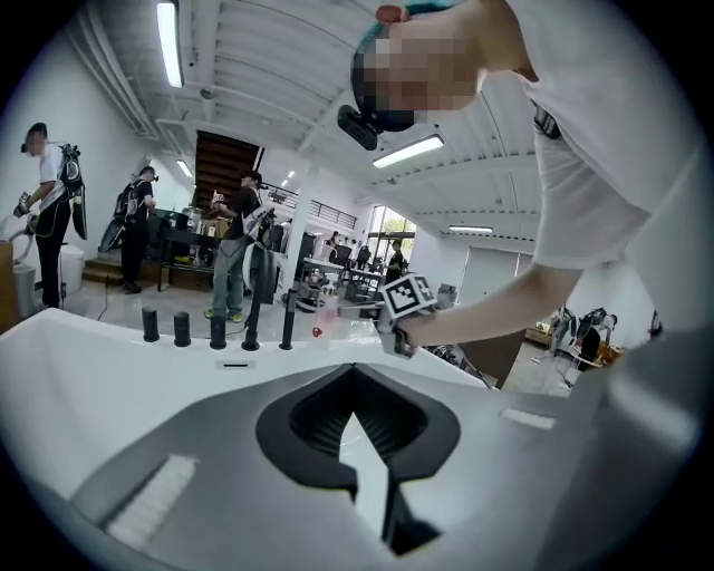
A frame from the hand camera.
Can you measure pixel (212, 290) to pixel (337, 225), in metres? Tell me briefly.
In the real scene, pixel (212, 290) and pixel (337, 225) are separated by 4.57 metres, point to point.
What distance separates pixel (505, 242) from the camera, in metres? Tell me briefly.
The z-distance from the camera to pixel (505, 242) is 4.17 metres.
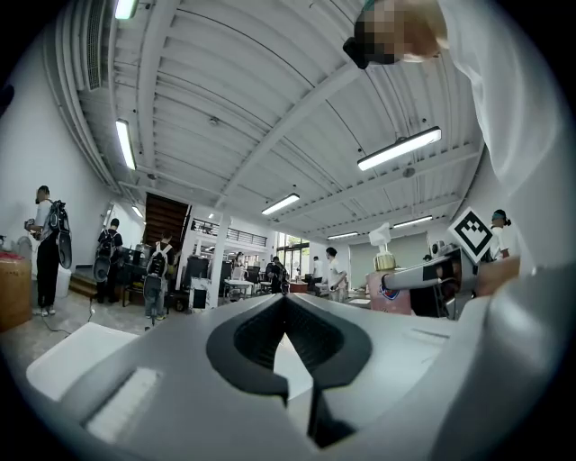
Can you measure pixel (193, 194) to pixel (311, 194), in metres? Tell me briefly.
In the real scene, pixel (193, 194) and pixel (311, 194) are separated by 3.07 metres, point to point.
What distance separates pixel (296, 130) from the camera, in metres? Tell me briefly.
The z-distance from the camera to pixel (296, 130) is 1.60 metres.
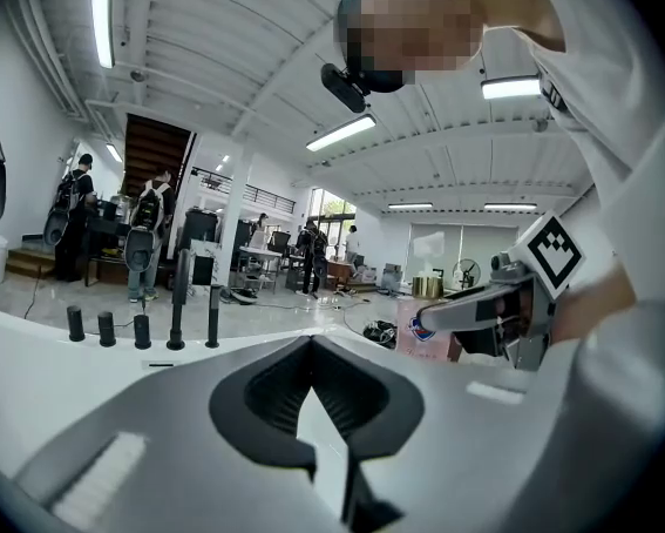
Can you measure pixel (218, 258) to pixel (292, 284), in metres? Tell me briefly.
In the real scene, pixel (218, 258) and pixel (292, 284) are separated by 1.98 metres, point to point.
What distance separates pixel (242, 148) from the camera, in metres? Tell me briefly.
The z-distance from the camera to pixel (242, 148) is 2.60 metres.
